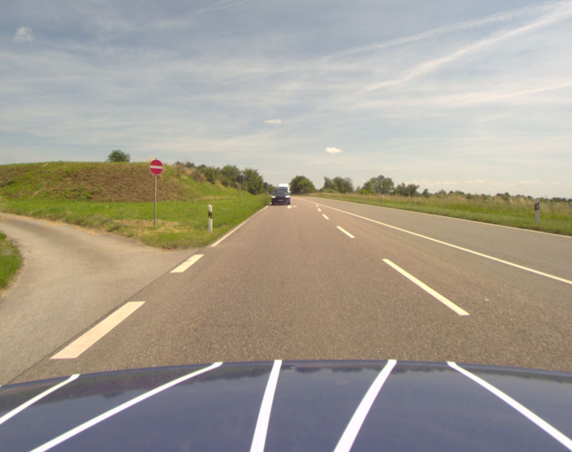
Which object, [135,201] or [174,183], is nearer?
[135,201]

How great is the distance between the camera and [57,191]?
2353cm

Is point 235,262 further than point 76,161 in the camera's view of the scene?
No

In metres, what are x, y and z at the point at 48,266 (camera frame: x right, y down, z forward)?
(-5.53, 0.93, 7.87)

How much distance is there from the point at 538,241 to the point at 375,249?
16.7 ft

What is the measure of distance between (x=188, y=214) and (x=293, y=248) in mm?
10638

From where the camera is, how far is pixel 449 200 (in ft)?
70.5

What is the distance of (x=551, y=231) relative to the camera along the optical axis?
11059mm

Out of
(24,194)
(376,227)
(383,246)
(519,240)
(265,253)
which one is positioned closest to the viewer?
(265,253)

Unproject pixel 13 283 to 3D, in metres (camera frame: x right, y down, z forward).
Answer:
(-5.18, 1.07, 6.42)

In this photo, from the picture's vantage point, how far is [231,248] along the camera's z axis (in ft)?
31.4

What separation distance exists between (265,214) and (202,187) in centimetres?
1334

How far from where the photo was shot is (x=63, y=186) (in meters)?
24.6

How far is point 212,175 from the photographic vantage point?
134 feet

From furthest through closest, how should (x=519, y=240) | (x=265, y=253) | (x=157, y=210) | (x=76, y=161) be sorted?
(x=76, y=161), (x=157, y=210), (x=519, y=240), (x=265, y=253)

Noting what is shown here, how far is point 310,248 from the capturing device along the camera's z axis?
925 centimetres

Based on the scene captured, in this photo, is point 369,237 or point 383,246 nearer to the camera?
point 383,246

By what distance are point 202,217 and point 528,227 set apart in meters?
14.3

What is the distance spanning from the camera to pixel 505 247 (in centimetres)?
917

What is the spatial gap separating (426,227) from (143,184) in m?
21.0

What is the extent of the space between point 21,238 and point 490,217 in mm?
18507

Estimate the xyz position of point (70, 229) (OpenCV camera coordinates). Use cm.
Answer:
(-893, 12, 1383)

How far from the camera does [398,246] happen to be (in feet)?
30.6
